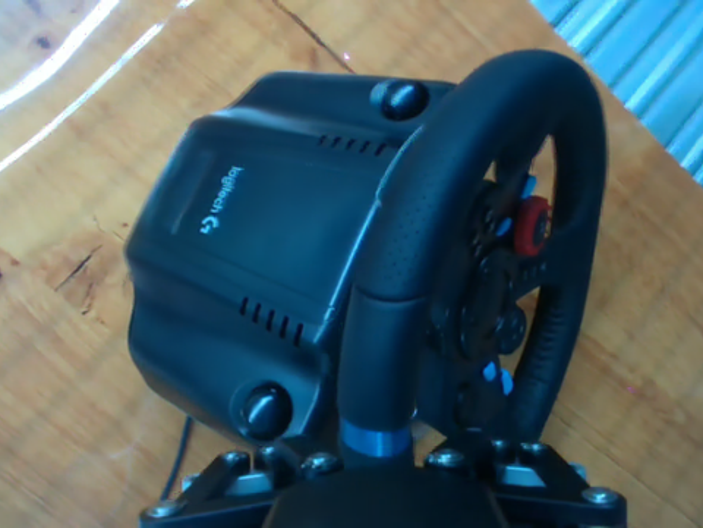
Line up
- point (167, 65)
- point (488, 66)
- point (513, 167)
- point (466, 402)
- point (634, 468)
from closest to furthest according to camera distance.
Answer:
point (488, 66)
point (513, 167)
point (466, 402)
point (167, 65)
point (634, 468)

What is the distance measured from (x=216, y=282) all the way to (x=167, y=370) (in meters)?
0.067

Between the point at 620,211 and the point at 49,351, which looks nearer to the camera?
the point at 49,351

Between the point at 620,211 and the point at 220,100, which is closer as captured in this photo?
the point at 220,100

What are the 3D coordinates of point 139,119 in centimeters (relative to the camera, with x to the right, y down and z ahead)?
(-15.5, -10.6, 49.8)

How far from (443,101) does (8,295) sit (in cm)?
34.3

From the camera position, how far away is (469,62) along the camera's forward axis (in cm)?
56.4

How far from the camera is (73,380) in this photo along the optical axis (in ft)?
1.554

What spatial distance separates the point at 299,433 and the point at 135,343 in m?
0.129

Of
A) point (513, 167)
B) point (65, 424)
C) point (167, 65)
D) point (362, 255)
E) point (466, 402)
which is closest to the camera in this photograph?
point (362, 255)

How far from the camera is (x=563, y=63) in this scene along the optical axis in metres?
0.319

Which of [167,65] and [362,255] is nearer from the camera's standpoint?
[362,255]

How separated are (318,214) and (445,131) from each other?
0.413 feet

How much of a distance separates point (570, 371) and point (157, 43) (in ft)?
1.398

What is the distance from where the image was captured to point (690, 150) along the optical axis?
61.8 centimetres

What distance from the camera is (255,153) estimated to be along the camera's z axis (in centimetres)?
41.1

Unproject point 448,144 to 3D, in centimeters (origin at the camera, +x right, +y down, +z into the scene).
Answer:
(3.9, -4.8, 26.2)

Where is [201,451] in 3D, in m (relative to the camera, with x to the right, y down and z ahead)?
(-0.108, 0.135, 0.489)

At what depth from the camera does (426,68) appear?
55.5cm

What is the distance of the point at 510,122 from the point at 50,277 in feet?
1.135

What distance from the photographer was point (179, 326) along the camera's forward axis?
41.1cm

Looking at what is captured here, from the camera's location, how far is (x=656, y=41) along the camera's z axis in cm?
61.9

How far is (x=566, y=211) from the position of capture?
0.429 metres
